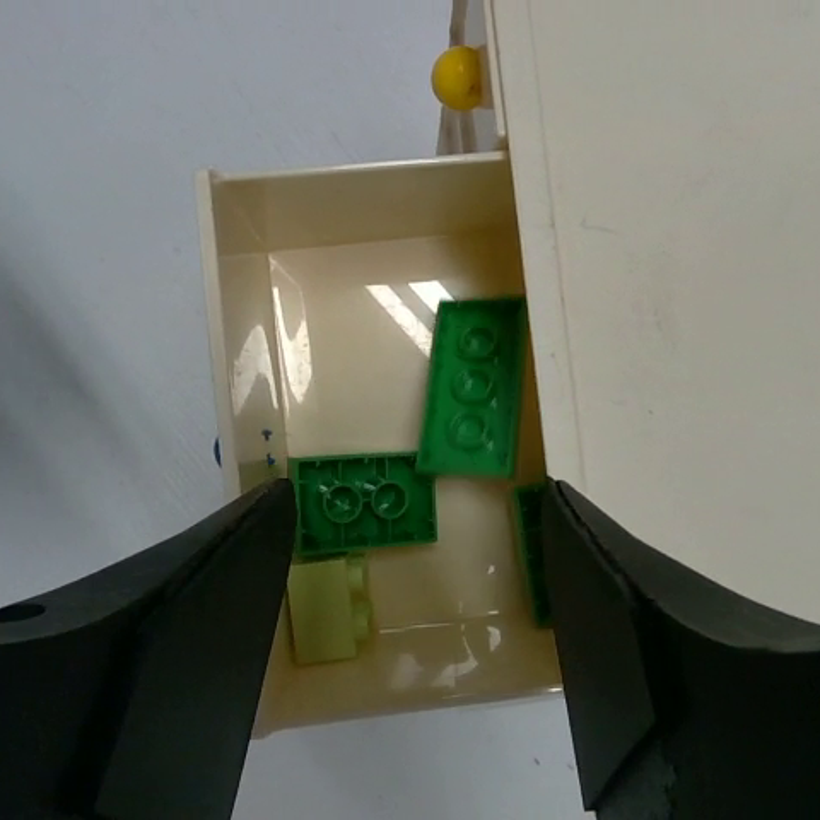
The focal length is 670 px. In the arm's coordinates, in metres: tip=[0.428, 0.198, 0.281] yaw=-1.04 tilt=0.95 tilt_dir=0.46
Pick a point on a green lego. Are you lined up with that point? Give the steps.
Green lego: pixel (477, 354)
Going straight down, the gripper lands at: (407, 481)
Offset right in the picture ~ 0.024 m
Offset up in the picture ~ 0.044 m
Picture right, in the arm's axes = (cos(yaw), sin(yaw)) = (cos(-1.04), sin(-1.04)) = (0.506, -0.862)
Picture up, in the arm's axes = (-sin(yaw), cos(yaw)) = (0.862, 0.506)
Move = offset right * picture right + offset up * picture up = 0.024 * (0.506, -0.862) + 0.044 * (0.862, 0.506) = (0.050, 0.002) m
Goal = tip + move = (0.428, 0.198) + (0.050, 0.002) = (0.478, 0.200) m
Distance to move = sqrt(0.050**2 + 0.002**2) = 0.050 m
Lined up (within 0.02 m)? 0.050 >= 0.02, so no
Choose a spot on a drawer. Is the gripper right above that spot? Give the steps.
Drawer: pixel (330, 263)
Going straight down, the gripper lands at: (407, 481)
Offset right in the picture ~ -0.029 m
Offset up in the picture ~ 0.079 m
Picture right, in the arm's axes = (cos(yaw), sin(yaw)) = (cos(-1.04), sin(-1.04)) = (0.506, -0.862)
Picture up, in the arm's axes = (-sin(yaw), cos(yaw)) = (0.862, 0.506)
Move = offset right * picture right + offset up * picture up = -0.029 * (0.506, -0.862) + 0.079 * (0.862, 0.506) = (0.053, 0.065) m
Goal = tip + move = (0.428, 0.198) + (0.053, 0.065) = (0.481, 0.263) m
Distance to move = sqrt(0.053**2 + 0.065**2) = 0.084 m
Lined up (within 0.02 m)? 0.084 >= 0.02, so no
